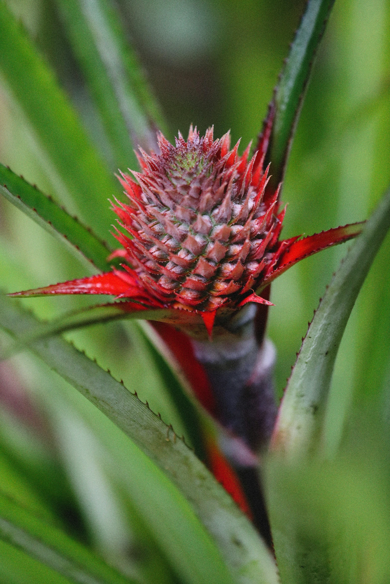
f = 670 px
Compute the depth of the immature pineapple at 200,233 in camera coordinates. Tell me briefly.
It's roughly 30.7 cm from the lens.

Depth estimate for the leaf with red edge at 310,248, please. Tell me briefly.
29.6 cm.

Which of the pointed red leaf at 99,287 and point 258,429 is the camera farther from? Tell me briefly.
Point 258,429 is more distant.

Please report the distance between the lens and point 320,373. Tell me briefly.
Roughly 29.6 cm.

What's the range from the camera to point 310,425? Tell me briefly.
About 31.7 cm.

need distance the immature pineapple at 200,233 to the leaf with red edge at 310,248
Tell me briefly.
Best guess: 5.0 cm.

